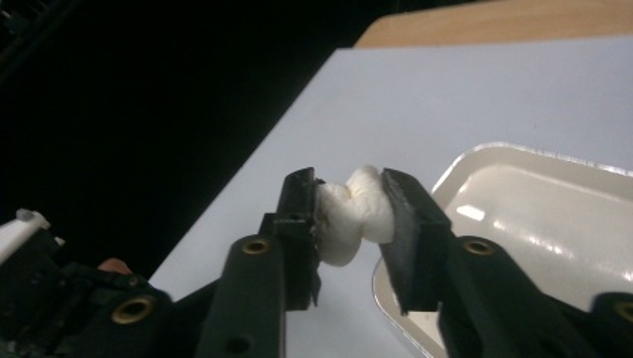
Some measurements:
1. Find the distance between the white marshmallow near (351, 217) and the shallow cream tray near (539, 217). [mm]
Estimated: 180 mm.
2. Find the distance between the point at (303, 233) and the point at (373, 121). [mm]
Estimated: 316 mm.
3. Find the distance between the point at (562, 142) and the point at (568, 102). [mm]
Estimated: 39 mm.
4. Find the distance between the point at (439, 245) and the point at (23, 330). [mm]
Estimated: 239 mm.
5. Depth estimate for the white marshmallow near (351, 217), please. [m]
0.092 m, roughly.
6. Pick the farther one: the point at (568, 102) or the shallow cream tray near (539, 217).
I'd go with the point at (568, 102).
